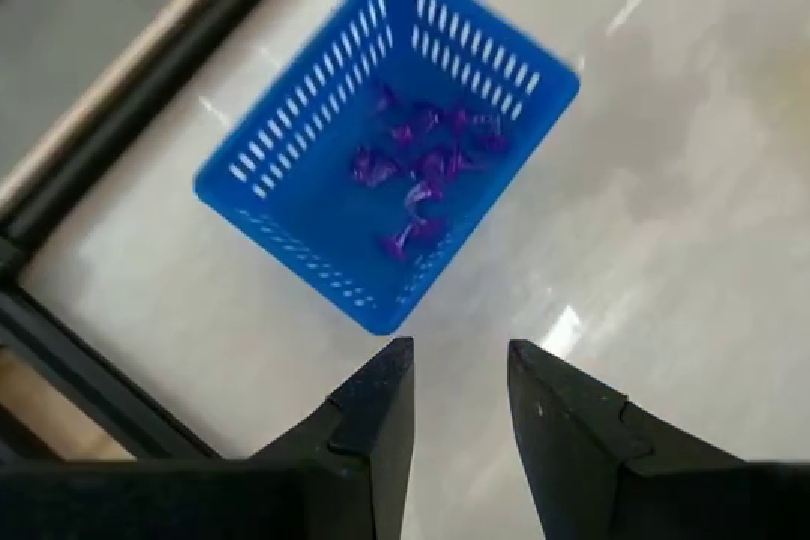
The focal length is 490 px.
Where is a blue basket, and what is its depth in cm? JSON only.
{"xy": [429, 45], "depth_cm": 26.6}
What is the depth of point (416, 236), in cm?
26.8
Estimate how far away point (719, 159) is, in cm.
28.1
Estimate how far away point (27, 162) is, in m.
0.269
